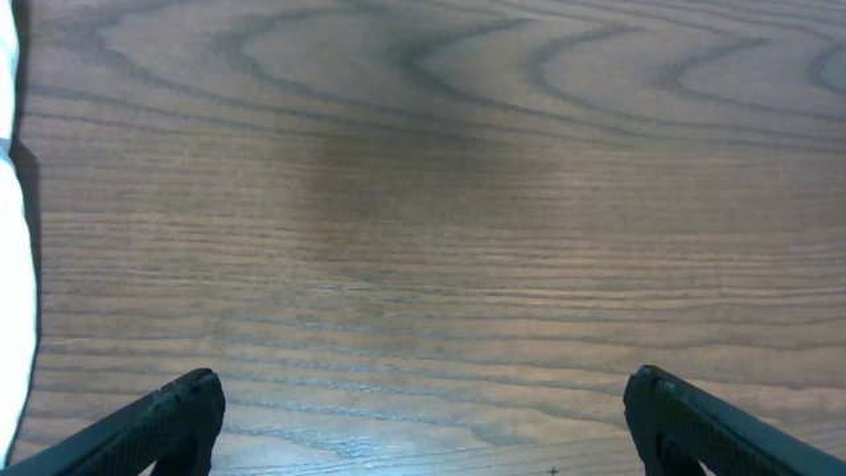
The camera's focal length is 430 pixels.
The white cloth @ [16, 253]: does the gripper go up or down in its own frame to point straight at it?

down

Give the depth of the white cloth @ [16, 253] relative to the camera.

22.4 cm

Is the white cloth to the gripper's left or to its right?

left

